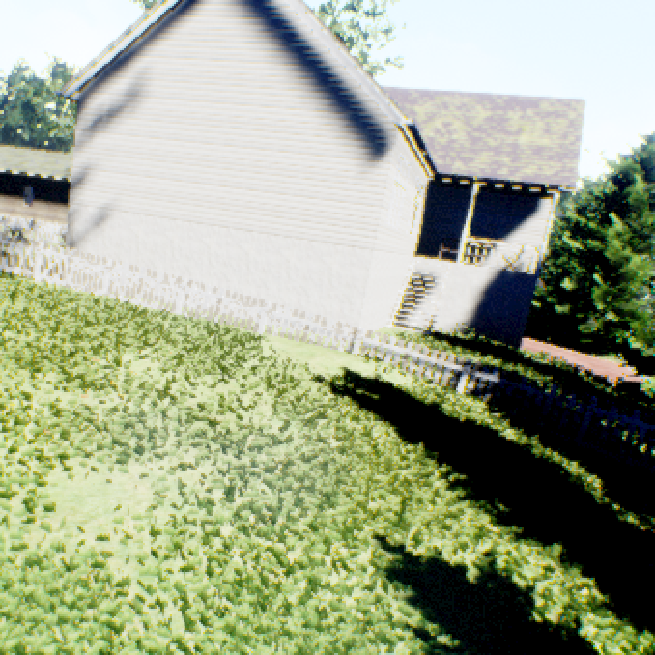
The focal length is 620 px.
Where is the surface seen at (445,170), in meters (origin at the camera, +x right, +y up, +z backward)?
(4.61, 6.33, -26.75)

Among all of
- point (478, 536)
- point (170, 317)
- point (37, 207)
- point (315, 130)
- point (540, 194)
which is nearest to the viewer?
point (478, 536)

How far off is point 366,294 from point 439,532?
35.8 ft

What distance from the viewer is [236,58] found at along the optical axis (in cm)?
1813

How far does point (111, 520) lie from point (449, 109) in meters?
28.4

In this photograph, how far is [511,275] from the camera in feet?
87.5

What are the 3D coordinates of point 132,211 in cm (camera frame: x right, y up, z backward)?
(-628, 370, -1929)

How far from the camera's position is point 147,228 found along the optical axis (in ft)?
63.1

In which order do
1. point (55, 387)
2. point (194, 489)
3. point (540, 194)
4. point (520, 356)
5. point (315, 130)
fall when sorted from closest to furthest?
point (194, 489) → point (55, 387) → point (315, 130) → point (520, 356) → point (540, 194)

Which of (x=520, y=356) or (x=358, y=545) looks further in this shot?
(x=520, y=356)

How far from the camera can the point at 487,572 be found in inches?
278

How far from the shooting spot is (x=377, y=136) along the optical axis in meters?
17.4

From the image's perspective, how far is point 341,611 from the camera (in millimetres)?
5362

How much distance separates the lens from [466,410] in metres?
14.4

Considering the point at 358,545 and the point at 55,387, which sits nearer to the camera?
the point at 358,545

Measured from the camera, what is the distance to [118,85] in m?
19.0

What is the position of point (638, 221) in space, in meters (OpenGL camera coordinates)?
(16.43, 5.61, -36.81)

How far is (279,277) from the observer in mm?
18402

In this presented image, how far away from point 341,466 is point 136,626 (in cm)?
471

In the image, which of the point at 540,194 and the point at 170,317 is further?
the point at 540,194

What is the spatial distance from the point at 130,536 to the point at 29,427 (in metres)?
2.55

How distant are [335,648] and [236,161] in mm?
15656

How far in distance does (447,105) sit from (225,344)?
69.7ft
